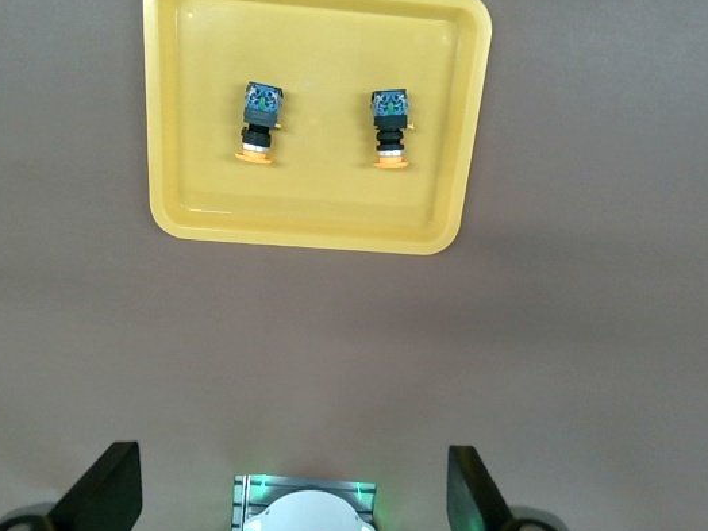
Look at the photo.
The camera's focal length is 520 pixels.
**The spot at pixel [504, 480] — depth? I need it in cm. Roughly is fine. Don't use digits.**
Seventy-three centimetres

**The spot at pixel [120, 18] — depth? I need it in cm. Roughly is fine. Don't use digits.**
Fifty-one centimetres

**The spot at pixel [683, 38] — depth? I need it in cm. Roughly is fine. Don't use digits.**
Fifty-five centimetres

**The spot at pixel [314, 473] — depth? I need it in cm. Roughly is fine. Don't use digits.**
Seventy centimetres

